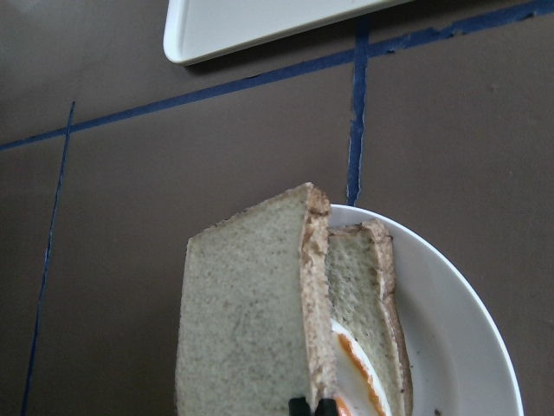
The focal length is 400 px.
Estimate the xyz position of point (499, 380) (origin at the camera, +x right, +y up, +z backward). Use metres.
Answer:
(0.099, -0.078, -0.178)

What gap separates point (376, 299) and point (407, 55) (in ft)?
0.519

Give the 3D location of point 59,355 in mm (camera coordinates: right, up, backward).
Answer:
(-234, -160, -428)

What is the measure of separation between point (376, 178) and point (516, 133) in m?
0.079

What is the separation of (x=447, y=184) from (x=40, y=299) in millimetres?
458

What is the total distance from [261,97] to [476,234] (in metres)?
0.192

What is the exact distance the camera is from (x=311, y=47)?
30.1cm

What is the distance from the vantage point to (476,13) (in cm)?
23.4

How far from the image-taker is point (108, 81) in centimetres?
46.7

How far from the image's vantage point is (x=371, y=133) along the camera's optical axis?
0.853ft

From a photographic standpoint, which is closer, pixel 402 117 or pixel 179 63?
pixel 402 117

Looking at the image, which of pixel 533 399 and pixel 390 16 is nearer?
pixel 533 399

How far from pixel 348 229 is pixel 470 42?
0.441 ft

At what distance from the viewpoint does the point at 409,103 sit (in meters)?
0.249

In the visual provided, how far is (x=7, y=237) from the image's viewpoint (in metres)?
0.554

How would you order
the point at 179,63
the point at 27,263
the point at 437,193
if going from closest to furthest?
the point at 437,193
the point at 179,63
the point at 27,263

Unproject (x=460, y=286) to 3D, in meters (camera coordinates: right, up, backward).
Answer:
(0.087, -0.038, -0.192)

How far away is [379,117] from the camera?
259 mm

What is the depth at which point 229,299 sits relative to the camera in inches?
6.78

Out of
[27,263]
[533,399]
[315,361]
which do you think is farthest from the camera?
[27,263]

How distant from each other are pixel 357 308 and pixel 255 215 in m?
0.072

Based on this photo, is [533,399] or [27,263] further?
[27,263]

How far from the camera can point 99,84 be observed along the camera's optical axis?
477mm
